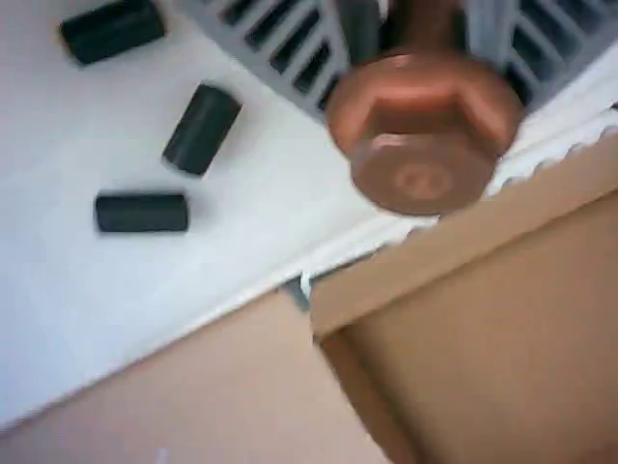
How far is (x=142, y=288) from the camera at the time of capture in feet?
1.103

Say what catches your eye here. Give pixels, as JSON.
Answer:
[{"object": "copper bolt", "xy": [420, 135]}]

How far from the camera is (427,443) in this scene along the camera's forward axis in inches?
11.99

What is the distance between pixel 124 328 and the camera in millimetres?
332

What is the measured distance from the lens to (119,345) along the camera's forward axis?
33.0 centimetres

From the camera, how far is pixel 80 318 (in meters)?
0.334

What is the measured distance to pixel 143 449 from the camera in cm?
31.9

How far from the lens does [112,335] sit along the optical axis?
0.331 meters
